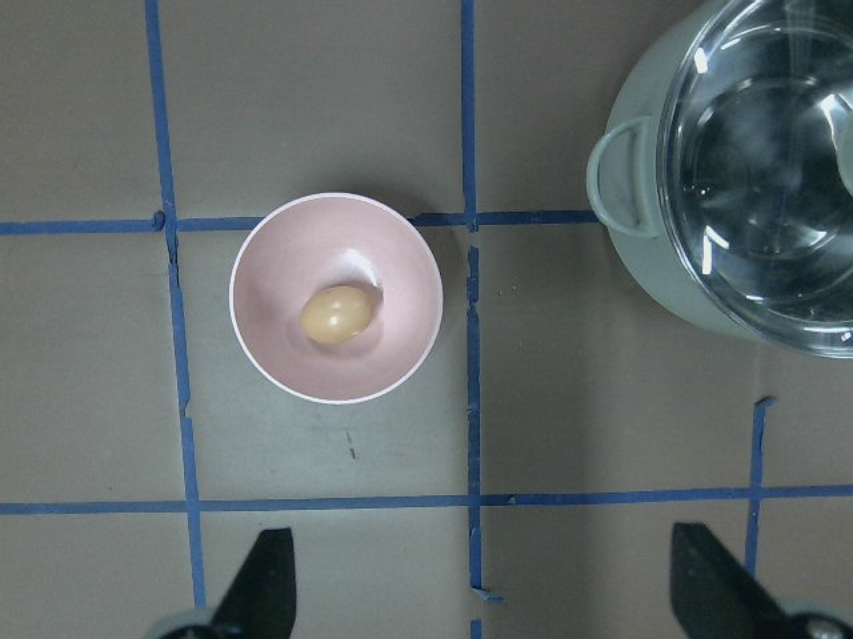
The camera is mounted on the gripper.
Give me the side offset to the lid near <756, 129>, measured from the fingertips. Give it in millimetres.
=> 216 mm to the right.
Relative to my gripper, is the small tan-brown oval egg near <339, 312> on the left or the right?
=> Left.
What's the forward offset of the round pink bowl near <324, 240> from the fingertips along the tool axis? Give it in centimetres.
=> 33.2 cm.
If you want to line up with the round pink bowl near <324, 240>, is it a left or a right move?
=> Left.
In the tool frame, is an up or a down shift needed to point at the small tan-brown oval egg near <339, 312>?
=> Up.
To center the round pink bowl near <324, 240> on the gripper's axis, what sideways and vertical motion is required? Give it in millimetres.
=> 97 mm to the left; 84 mm up.
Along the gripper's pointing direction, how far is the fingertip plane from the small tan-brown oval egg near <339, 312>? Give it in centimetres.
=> 30.8 cm.
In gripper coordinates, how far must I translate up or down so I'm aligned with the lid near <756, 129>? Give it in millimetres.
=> 161 mm up.
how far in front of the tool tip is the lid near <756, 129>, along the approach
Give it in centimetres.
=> 29.9 cm.
